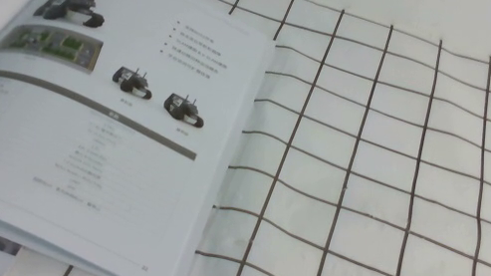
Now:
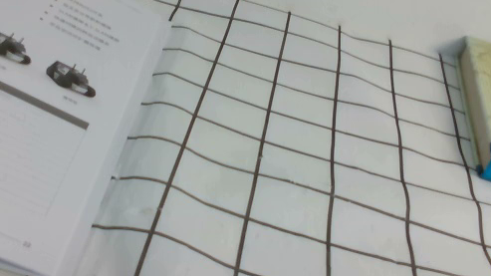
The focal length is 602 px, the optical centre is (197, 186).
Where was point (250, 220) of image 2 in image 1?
[328, 252]
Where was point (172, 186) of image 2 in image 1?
[263, 219]
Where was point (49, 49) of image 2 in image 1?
[166, 81]
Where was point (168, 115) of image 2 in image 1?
[265, 145]
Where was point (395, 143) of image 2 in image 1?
[477, 176]
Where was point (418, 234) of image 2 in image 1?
[484, 273]
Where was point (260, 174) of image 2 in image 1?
[342, 207]
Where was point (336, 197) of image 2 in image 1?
[410, 233]
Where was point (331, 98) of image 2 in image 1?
[421, 125]
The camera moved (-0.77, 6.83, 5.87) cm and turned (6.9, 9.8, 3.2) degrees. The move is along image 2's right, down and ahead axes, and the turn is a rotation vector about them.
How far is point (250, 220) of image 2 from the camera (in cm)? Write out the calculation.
Same point in image 1: (328, 252)
Lens distortion: small
With the camera's turn undone = (328, 252) rotated by (-6.9, -9.8, -3.2) degrees = (230, 320)
Disparity in y = 320 − 220 = 100 px
Pixels from centre = 320 − 186 = 134 px
Depth = (focal length × move down − pixels from centre × move ahead) / disparity = (602 × 6.83 − 134 × 5.87) / 100 = (4111.66 − 786.58) / 100 = 3325.08 / 100 = 33.3 cm
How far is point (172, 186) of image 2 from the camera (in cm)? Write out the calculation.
Same point in image 1: (263, 219)
Lens distortion: small
With the camera's turn undone = (263, 219) rotated by (-6.9, -9.8, -3.2) degrees = (164, 291)
Disparity in y = 291 − 186 = 105 px
Pixels from centre = 291 − 186 = 105 px
Depth = (focal length × move down − pixels from centre × move ahead) / disparity = (602 × 6.83 − 105 × 5.87) / 105 = (4111.66 − 616.35) / 105 = 3495.31 / 105 = 33.3 cm
